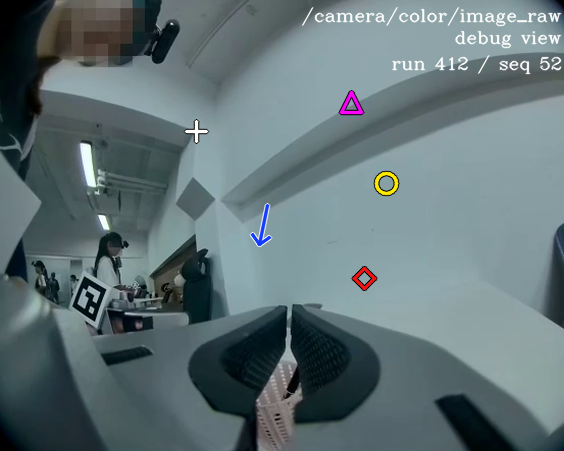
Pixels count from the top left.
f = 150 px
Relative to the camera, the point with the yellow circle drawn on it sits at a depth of 53cm.
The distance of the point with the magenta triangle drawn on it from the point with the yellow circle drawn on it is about 35cm.
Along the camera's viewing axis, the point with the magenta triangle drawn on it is 47cm out.
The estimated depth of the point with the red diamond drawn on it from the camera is 55cm.
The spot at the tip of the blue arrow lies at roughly 96cm from the camera.
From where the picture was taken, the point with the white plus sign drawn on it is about 110cm away.
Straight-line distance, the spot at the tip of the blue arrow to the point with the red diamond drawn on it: 63cm.
